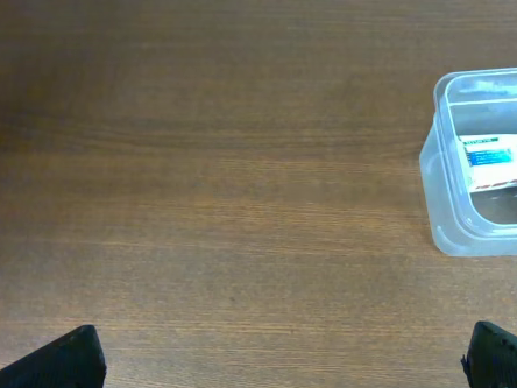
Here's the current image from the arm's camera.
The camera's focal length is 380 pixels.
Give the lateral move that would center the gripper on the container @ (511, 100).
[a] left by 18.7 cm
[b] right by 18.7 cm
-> [b]
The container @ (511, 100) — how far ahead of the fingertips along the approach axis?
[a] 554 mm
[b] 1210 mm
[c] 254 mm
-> [c]
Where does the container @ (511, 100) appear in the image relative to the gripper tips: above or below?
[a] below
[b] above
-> [b]
